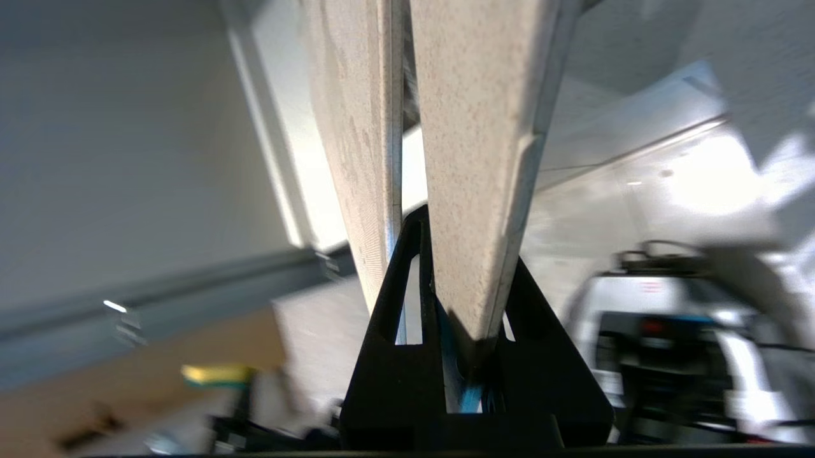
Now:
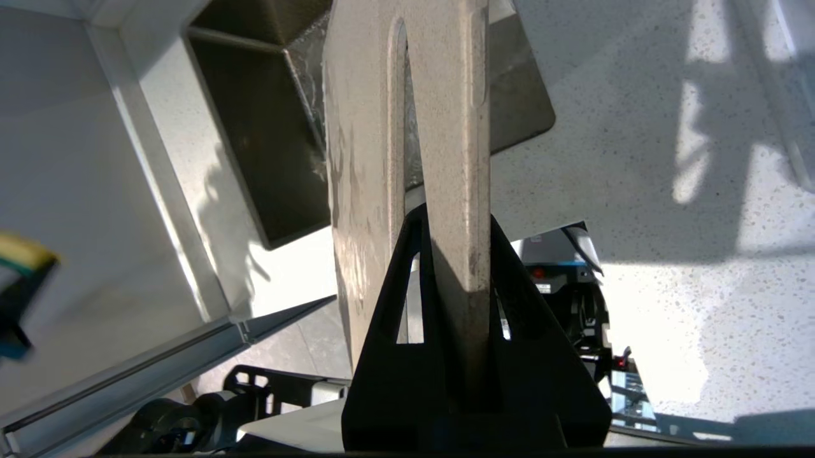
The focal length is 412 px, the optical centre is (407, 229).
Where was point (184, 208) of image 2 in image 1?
[289, 147]
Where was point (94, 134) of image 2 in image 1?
[219, 80]
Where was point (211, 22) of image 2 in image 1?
out of view
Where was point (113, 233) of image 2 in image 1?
[229, 163]
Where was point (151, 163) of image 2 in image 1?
[263, 106]
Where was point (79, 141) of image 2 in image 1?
[207, 84]
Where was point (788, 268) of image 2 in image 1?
out of view
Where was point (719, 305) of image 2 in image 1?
out of view
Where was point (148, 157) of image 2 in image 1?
[261, 102]
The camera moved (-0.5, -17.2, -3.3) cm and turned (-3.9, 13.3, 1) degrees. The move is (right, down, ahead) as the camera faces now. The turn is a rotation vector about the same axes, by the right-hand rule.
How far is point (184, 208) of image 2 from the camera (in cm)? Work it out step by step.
Match in image 1: (289, 147)
Lens distortion: small
Corrected for the turn = (289, 147) rotated by (3.9, -13.3, -1) degrees = (171, 110)
Disparity in y = 110 − 208 = -98 px
Pixels from centre = 110 − 229 = -119 px
Depth = (focal length × move down − pixels from centre × move ahead) ÷ disparity = (412 × (-17.2) − (-119) × (-3.3)) ÷ (-98) = (-7086.4 − 392.7) ÷ (-98) = -7479.1 ÷ (-98) = 76.3 cm
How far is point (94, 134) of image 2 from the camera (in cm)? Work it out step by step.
Match in image 1: (219, 80)
Lens distortion: small
Corrected for the turn = (219, 80) rotated by (3.9, -13.3, -1) degrees = (75, 26)
Disparity in y = 26 − 134 = -108 px
Pixels from centre = 26 − 229 = -203 px
Depth = (focal length × move down − pixels from centre × move ahead) ÷ disparity = (412 × (-17.2) − (-203) × (-3.3)) ÷ (-108) = (-7086.4 − 669.9) ÷ (-108) = -7756.3 ÷ (-108) = 71.8 cm
